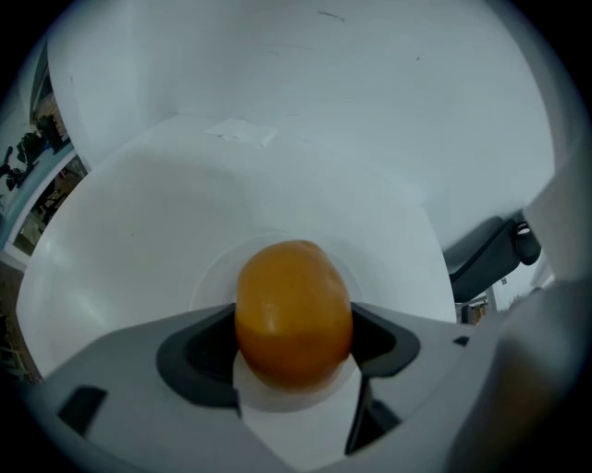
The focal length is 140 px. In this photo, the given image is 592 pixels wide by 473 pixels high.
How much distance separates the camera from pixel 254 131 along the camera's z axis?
0.873 feet

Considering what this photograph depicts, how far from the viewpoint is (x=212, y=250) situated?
136 millimetres

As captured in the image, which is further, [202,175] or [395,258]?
[395,258]

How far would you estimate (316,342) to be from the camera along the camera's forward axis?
64 mm

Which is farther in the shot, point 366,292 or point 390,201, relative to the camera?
point 390,201

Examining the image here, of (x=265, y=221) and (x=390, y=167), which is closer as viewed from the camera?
(x=265, y=221)

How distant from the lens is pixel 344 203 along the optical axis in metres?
0.236

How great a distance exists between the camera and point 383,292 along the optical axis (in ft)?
0.580

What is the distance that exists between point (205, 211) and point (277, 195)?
0.329 ft

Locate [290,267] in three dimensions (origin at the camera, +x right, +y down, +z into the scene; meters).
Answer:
(-0.004, 0.017, 0.076)

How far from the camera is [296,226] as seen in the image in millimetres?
180

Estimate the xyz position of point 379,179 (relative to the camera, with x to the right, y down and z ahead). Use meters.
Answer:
(0.213, -0.146, 0.317)

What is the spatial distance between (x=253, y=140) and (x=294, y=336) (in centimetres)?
32.2

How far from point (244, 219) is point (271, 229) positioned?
3.6cm

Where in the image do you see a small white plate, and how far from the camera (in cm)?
[214, 273], 12.5 cm

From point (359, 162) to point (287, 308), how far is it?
36.5 cm

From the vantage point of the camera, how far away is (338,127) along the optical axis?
0.829ft

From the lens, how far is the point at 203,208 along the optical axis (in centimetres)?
15.7
